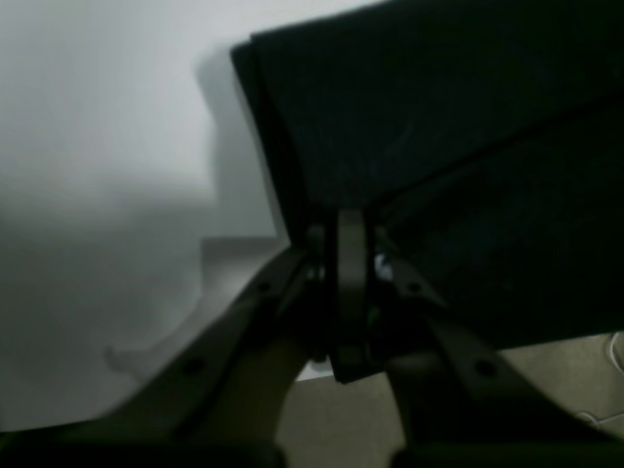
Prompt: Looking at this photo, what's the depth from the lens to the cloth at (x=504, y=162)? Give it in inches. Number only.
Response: 6.4

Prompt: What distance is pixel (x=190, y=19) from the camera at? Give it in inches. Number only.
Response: 6.3

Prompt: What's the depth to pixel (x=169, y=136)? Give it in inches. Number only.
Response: 6.9

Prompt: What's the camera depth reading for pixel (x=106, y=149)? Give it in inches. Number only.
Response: 7.2

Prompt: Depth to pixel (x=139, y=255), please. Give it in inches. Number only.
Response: 7.8

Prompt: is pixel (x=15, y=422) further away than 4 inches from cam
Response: yep

